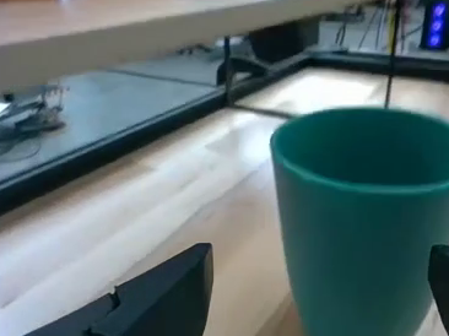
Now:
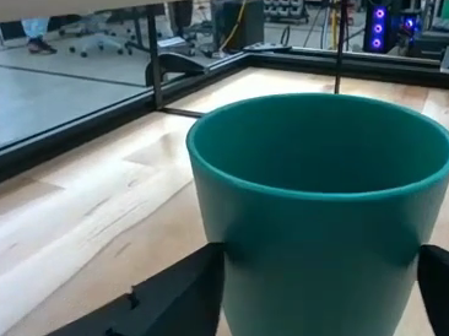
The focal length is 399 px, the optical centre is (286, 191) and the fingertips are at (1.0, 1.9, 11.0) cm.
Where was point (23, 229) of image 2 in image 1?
[130, 199]
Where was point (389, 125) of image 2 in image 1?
[427, 135]
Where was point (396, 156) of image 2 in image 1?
[432, 159]
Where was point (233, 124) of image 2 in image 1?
[302, 131]
